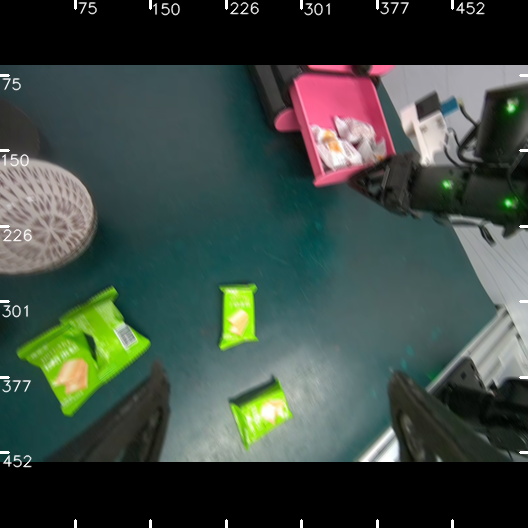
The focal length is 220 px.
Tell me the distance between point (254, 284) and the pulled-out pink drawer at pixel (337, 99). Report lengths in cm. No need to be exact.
Roughly 32 centimetres
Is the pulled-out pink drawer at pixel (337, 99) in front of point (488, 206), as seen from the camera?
No
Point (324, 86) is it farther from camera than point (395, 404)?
Yes
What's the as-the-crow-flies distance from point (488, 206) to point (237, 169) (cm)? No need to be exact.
Roughly 33 centimetres
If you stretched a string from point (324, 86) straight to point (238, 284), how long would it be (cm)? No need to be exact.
Roughly 32 centimetres
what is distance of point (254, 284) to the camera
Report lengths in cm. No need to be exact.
Roughly 34 centimetres
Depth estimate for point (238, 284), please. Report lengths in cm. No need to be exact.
Roughly 34 centimetres
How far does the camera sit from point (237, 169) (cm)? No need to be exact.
Roughly 37 centimetres
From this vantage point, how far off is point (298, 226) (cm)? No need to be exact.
Roughly 39 centimetres
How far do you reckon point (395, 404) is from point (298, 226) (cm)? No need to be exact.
Roughly 32 centimetres
